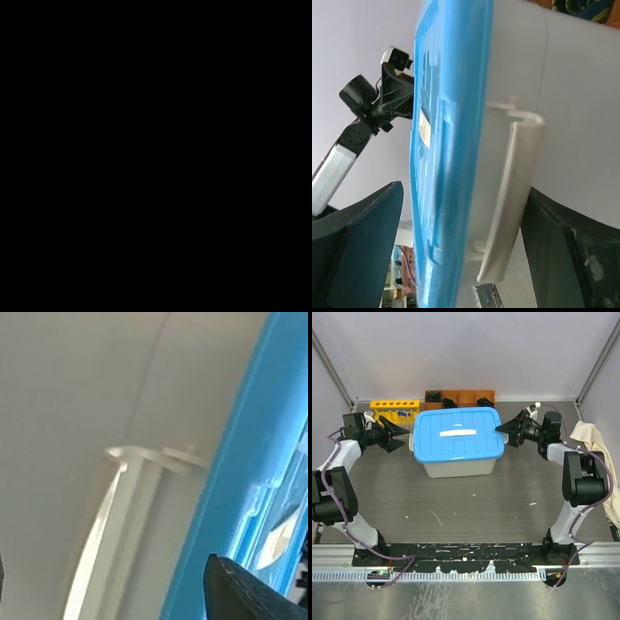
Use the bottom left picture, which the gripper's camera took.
Depth estimate for the spot at pixel (157,541), please. Roughly is fine. Reply in plain English. 19 cm from the camera.
What's the range from the camera to the spot at pixel (206,385)? Roughly is fine. Reply in plain English. Roughly 18 cm.
Please identify which of the spot at pixel (197,548) and the spot at pixel (53,603) is nearest the camera. Reply in plain English. That would be the spot at pixel (197,548).
What is the depth value of the spot at pixel (142,510)? Roughly is fine. Reply in plain English. It's 19 cm away.
The spot at pixel (223,329) to the spot at pixel (206,385), how far? Roughly is fine. Reply in plain English. Around 2 cm.
